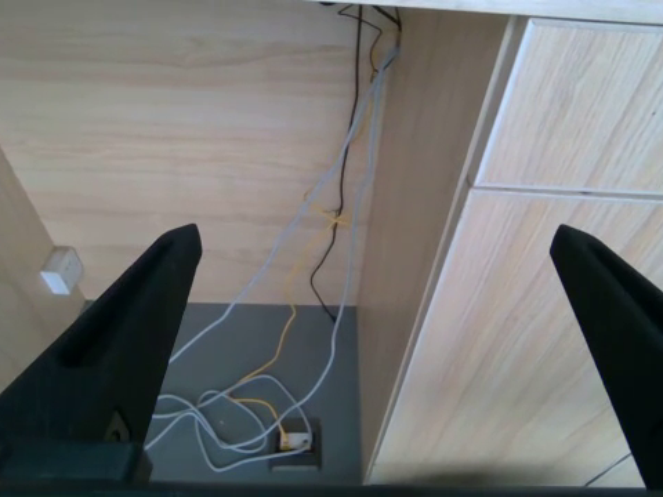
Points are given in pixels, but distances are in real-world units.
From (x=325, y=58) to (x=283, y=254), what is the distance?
509 millimetres

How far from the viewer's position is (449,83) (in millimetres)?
459

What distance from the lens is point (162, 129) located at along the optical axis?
3.106 ft

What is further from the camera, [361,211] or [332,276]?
[332,276]

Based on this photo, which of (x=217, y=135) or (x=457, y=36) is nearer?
(x=457, y=36)

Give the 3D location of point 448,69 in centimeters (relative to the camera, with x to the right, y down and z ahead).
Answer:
(11.8, -17.7, 46.7)

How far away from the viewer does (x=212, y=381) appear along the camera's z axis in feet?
3.84

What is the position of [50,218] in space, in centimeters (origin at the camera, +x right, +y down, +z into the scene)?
(-66.2, -6.8, 112.8)

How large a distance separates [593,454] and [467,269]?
0.52m

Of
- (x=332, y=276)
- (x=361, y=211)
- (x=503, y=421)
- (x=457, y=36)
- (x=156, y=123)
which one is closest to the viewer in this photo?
(x=457, y=36)

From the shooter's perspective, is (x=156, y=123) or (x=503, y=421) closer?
(x=503, y=421)

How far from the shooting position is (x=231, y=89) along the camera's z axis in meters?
0.88

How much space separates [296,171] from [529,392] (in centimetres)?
63.9

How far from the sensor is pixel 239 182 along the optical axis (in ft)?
3.39

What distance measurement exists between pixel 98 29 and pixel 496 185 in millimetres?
781

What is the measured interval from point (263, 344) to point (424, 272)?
2.650 ft

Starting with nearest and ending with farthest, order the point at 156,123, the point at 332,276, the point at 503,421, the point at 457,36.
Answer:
the point at 457,36
the point at 503,421
the point at 156,123
the point at 332,276

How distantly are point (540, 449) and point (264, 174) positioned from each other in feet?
2.40

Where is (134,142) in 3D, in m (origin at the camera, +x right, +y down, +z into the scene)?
(-0.400, -0.213, 0.974)

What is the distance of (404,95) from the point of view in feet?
2.27

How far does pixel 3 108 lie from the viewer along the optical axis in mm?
931

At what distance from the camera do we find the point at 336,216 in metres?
1.08

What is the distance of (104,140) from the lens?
97.2 centimetres
